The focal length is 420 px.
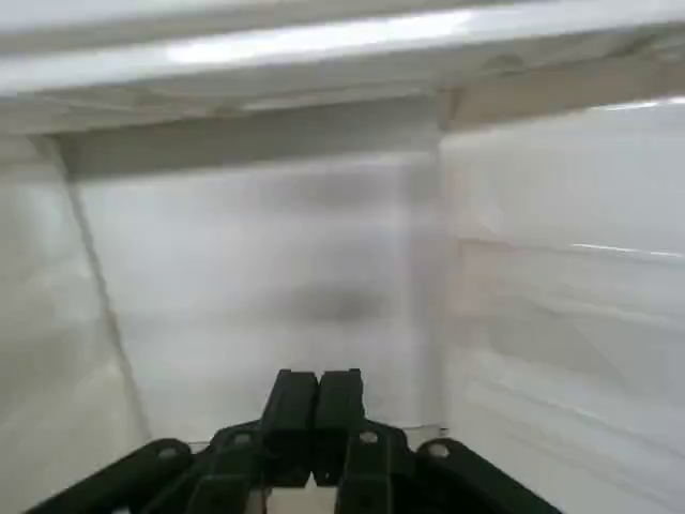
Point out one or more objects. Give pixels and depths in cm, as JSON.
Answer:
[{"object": "inner walls", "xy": [269, 237], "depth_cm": 26.9}]

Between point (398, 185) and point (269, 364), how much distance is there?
0.505 feet

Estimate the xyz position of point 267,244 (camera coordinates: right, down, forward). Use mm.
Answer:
(-51, -11, 270)

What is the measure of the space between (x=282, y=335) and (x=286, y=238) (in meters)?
0.07

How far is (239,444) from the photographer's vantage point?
3.79 inches

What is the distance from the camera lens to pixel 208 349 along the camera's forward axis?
0.962 feet

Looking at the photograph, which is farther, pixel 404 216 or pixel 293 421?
pixel 404 216

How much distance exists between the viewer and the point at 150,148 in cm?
25.5

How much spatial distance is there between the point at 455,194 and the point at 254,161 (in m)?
0.13

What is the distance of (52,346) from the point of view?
0.27m

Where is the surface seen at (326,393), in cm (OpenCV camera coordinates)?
(-0.6, 3.9, 12.2)

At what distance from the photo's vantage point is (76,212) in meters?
0.27

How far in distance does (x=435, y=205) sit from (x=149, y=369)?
232mm

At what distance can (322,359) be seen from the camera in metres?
0.29

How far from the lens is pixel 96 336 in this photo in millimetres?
300

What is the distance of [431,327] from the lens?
28.7 cm
